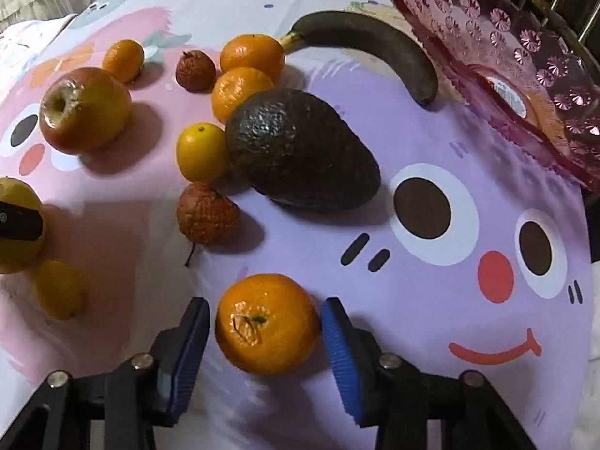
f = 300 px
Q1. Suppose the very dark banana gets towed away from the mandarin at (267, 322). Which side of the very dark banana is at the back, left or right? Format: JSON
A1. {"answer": "left"}

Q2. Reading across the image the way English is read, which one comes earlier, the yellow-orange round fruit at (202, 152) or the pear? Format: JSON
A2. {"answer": "the pear"}

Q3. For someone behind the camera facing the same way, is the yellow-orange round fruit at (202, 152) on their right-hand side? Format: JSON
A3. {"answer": "no"}

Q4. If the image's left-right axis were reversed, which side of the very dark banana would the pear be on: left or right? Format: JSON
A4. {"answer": "right"}

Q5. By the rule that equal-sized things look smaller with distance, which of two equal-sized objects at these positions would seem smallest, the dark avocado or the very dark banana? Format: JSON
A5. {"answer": "the very dark banana"}

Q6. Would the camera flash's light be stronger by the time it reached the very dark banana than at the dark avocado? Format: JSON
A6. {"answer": "no"}

